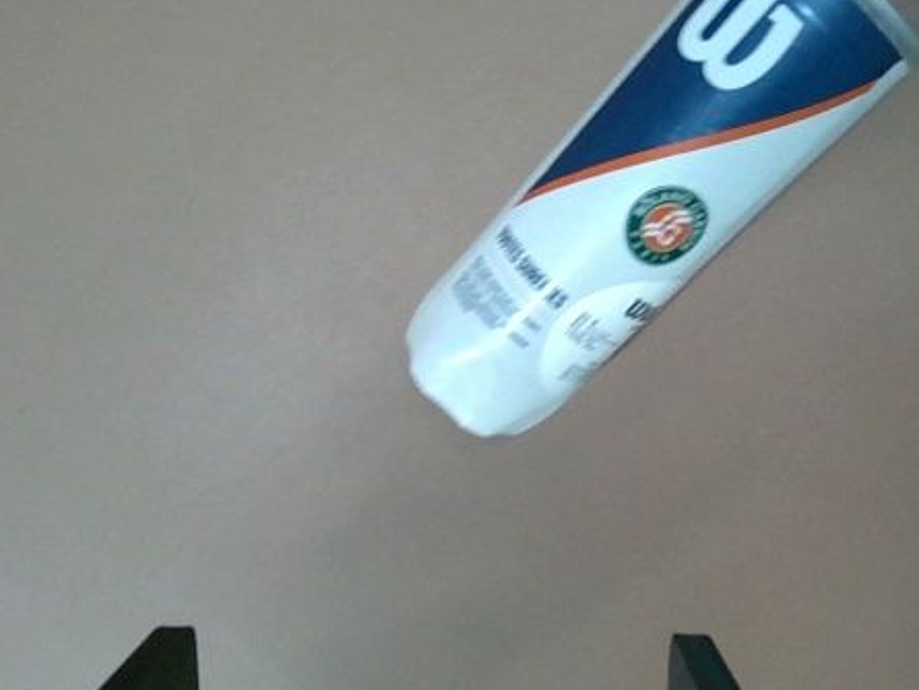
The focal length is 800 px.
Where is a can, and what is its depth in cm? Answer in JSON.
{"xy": [783, 46], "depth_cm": 24.8}
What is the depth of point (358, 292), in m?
0.394
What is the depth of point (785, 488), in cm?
37.8
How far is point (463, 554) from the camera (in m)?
0.439
